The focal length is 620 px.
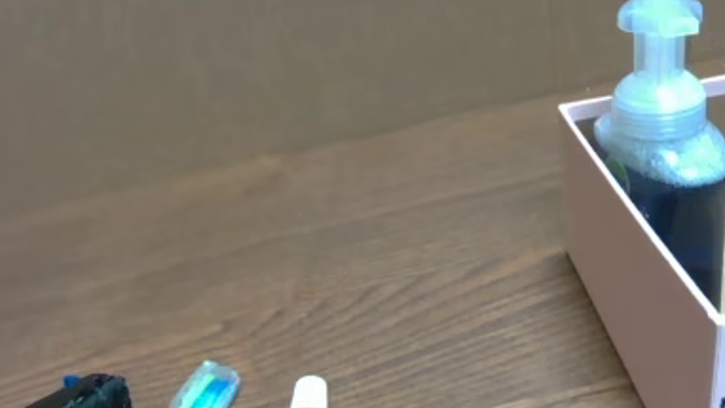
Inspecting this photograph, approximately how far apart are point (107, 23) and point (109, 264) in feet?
0.68

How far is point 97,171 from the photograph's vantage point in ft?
2.03

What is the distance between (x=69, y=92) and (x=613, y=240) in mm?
499

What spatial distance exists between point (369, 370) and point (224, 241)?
0.664 ft

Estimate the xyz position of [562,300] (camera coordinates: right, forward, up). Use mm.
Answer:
(117, 351, -57)

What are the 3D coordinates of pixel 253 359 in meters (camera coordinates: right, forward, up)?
(-0.063, 0.370, -0.091)

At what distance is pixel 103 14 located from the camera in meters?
0.55

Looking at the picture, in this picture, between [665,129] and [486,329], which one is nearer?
[665,129]

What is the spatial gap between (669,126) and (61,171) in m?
0.55

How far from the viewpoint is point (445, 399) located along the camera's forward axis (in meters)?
0.31

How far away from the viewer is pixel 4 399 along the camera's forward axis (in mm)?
392

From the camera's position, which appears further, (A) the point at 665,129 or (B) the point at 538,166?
(B) the point at 538,166

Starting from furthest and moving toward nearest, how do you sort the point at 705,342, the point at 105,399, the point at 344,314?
1. the point at 344,314
2. the point at 705,342
3. the point at 105,399

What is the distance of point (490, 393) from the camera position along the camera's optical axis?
307mm

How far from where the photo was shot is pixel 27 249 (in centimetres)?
56.0

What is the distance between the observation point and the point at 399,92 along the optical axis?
600mm

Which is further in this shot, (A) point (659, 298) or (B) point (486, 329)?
(B) point (486, 329)

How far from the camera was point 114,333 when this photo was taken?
0.43 m

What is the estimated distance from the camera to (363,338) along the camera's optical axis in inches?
14.32

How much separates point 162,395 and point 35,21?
359 mm

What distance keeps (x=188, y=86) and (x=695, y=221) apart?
1.504 feet

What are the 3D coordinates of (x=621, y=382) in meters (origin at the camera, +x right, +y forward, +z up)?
(0.128, 0.293, -0.088)

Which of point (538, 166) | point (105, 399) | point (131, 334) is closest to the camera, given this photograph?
point (105, 399)
